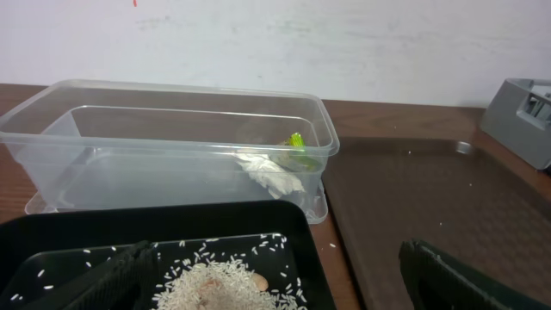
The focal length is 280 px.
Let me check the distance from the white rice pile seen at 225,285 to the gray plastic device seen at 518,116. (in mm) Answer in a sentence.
I'd say 555 millimeters.
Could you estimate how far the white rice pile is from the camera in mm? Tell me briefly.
239 millimeters or so.
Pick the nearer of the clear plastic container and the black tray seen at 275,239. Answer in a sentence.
I'd say the clear plastic container.
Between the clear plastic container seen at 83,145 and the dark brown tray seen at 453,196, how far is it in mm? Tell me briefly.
Best guess: 428 millimeters.
